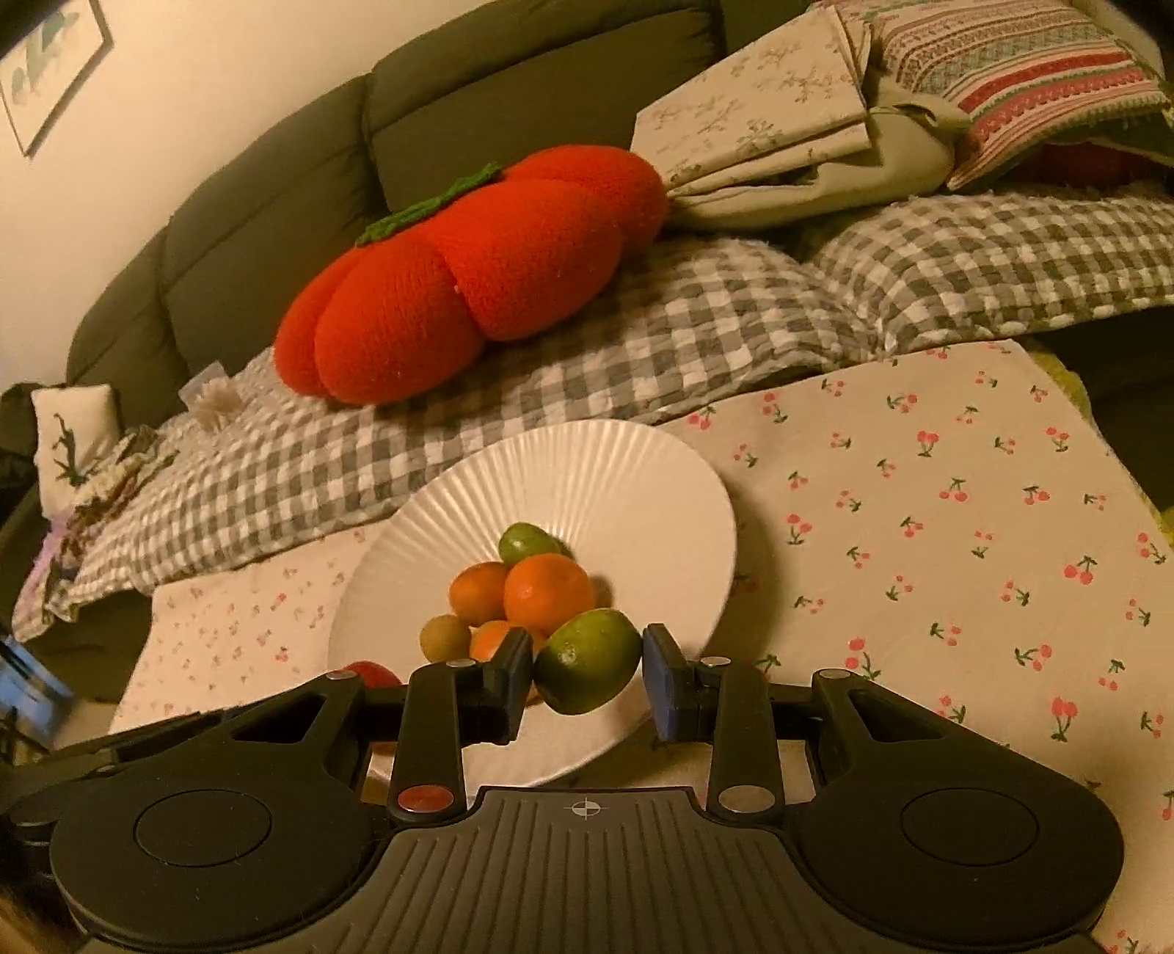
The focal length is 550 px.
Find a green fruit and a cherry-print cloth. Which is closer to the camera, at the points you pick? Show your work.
Green fruit: at (588, 660), depth ≈ 12.7 cm
Cherry-print cloth: at (943, 534), depth ≈ 21.3 cm
Comparison: 12.7 < 21.3
Closer to the camera: green fruit
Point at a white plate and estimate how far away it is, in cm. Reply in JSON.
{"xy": [642, 511], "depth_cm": 26.9}
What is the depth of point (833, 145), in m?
0.344
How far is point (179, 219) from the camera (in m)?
0.823
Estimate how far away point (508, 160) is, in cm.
68.7
